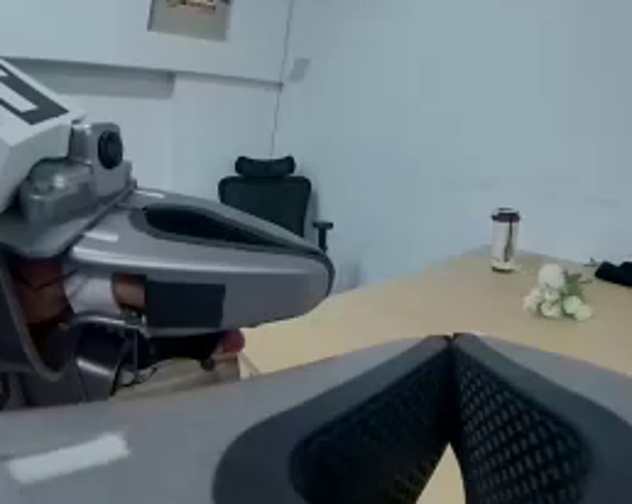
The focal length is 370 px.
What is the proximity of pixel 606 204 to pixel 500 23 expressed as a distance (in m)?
0.82

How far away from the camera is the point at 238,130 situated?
2.50m

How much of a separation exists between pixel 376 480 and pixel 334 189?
7.244 feet

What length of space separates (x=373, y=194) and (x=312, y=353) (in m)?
1.35

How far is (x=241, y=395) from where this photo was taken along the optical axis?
0.275 ft

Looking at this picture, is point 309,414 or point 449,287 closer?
point 309,414

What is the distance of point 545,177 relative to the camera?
1102 millimetres

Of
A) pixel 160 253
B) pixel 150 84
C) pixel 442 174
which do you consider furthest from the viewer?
pixel 150 84

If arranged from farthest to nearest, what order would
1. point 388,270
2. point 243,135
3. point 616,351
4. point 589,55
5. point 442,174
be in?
1. point 243,135
2. point 388,270
3. point 442,174
4. point 589,55
5. point 616,351

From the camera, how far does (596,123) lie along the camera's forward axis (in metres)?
0.89

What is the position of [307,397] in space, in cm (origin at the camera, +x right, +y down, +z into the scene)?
(-0.3, 3.2, 8.5)

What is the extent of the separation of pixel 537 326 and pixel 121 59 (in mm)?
2395

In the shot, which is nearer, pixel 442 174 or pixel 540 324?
pixel 540 324

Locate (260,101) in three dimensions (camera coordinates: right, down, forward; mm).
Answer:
(-420, -1001, 2500)

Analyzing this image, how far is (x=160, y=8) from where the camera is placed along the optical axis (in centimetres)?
198.5

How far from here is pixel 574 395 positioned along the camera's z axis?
0.07 meters

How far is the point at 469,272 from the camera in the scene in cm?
107.9

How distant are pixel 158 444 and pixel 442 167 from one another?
159.9cm

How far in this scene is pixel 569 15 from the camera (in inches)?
34.28

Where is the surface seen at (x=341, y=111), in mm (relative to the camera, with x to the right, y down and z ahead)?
(117, -805, 2073)

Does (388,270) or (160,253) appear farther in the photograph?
(388,270)

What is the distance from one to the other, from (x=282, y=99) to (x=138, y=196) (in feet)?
8.59

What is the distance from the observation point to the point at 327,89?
2.17 metres
